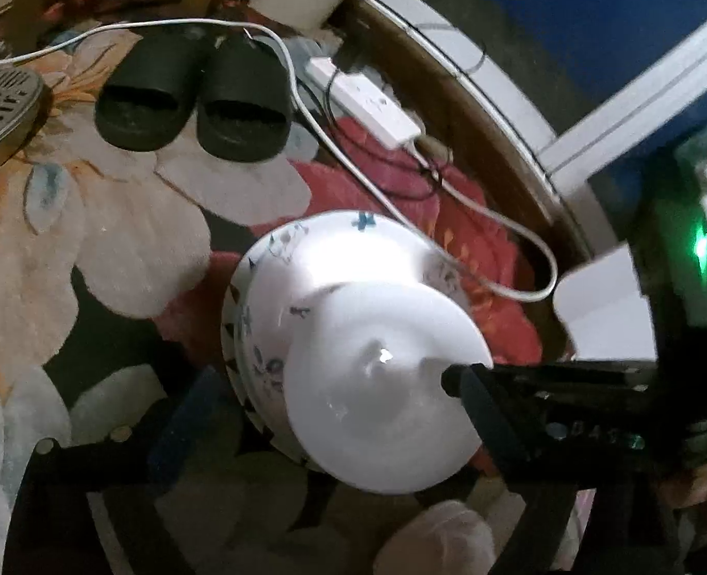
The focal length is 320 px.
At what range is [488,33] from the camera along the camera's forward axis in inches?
15.70

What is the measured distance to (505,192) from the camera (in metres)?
0.504

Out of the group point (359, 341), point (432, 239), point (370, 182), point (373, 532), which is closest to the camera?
point (359, 341)

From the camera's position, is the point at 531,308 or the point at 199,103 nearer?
the point at 199,103

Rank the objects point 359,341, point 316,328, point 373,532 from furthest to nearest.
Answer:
point 373,532
point 359,341
point 316,328

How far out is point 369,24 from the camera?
488 millimetres

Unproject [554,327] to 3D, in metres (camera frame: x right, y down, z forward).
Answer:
(0.350, 0.071, 0.471)

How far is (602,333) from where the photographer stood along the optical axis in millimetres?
324

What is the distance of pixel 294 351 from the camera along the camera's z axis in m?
0.142

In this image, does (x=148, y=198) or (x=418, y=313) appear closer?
(x=418, y=313)

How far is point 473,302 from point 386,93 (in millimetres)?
387

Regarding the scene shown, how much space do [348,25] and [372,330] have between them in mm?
666

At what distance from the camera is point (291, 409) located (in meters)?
0.131

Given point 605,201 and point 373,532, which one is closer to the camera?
point 373,532

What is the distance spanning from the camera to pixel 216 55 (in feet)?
0.783

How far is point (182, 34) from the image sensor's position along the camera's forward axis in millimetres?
266

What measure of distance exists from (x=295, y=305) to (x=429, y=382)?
4.02 inches

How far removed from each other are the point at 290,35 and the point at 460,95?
32.4cm

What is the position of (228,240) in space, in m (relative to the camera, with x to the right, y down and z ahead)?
(-0.099, -0.037, 0.237)

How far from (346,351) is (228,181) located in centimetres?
18.7

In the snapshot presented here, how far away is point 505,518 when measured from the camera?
272mm

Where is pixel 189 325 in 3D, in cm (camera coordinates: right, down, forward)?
(-11.3, 2.7, 19.8)

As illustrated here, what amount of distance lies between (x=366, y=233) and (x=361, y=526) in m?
0.236
